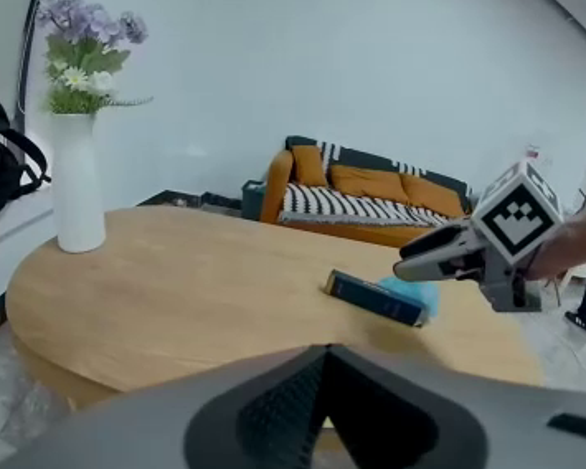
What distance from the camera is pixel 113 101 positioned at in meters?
0.352

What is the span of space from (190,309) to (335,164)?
1.577m

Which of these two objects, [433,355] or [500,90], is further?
[500,90]

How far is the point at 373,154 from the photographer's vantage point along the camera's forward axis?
68.95 inches

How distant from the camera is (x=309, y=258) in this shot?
0.551 meters

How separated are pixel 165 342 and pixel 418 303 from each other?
15.26 inches

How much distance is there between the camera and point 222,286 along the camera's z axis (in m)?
0.410

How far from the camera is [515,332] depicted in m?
0.402

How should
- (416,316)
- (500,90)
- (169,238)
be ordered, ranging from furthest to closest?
(500,90), (169,238), (416,316)

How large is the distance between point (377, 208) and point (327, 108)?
843 mm

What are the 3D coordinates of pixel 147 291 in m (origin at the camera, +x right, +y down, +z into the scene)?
(-0.224, 0.088, 0.359)

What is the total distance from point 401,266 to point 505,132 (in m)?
2.343

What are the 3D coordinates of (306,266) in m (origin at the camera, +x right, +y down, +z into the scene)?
(0.027, 0.067, 0.517)

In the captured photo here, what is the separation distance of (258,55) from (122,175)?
116.9 centimetres

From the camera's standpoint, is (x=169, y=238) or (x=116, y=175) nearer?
(x=169, y=238)

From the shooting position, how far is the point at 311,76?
61.16 inches

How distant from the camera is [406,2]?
4.180 feet

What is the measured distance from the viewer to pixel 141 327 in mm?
296

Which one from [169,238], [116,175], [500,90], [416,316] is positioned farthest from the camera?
[500,90]

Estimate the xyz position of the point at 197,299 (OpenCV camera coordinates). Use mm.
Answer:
(-146, 99, 368)

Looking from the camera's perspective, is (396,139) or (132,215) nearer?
(132,215)

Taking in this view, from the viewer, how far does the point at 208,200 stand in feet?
6.336

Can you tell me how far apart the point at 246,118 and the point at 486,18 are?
2094 mm
